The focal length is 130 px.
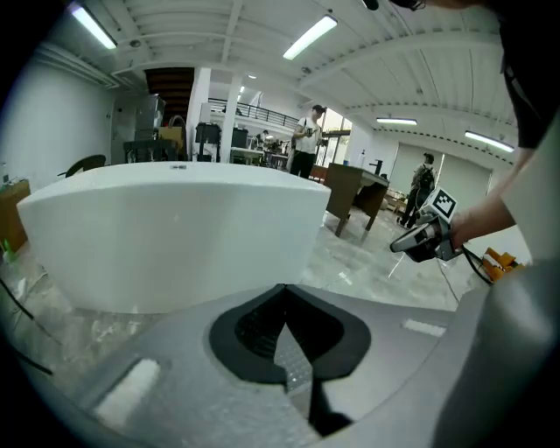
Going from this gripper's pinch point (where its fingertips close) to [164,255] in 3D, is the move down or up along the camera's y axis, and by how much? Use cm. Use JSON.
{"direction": "down", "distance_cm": 5.5}

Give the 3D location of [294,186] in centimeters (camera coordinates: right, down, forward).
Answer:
(4.2, -11.8, 44.1)

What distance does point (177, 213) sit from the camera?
30.9 centimetres

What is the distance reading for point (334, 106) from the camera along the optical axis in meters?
3.237

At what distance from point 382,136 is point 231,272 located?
263.49 inches

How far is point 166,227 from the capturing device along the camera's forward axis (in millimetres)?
309

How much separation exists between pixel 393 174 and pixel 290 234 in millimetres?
6074

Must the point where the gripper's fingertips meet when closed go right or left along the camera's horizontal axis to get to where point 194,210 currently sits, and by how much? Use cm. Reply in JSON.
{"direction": "left", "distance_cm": 25.0}

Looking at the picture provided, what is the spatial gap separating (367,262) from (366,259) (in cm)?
4.0

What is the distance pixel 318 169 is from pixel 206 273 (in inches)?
163.98

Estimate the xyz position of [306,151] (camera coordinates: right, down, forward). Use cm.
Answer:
(39.3, -111.2, 195.8)

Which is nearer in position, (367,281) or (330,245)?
(367,281)

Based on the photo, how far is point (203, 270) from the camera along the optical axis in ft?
1.395

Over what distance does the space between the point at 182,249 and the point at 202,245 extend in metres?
0.067

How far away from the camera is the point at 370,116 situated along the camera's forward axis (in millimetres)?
3320

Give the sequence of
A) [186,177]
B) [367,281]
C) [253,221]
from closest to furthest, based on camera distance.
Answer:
[186,177], [253,221], [367,281]

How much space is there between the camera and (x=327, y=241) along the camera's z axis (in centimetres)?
133.5

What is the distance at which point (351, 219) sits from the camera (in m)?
2.172

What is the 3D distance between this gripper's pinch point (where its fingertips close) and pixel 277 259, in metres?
0.484

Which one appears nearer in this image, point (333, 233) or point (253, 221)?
point (253, 221)

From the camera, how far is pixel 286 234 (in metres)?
0.533

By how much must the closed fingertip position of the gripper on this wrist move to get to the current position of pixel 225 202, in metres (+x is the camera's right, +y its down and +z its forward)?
(-0.170, -0.107, 0.250)

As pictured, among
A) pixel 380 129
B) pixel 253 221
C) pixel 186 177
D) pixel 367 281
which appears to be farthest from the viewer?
pixel 380 129

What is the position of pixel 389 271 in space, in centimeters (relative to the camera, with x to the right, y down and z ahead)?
(102.1, 48.0, 101.0)

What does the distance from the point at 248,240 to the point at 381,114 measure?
5.027 metres

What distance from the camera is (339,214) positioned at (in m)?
1.440

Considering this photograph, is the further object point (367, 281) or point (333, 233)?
point (333, 233)
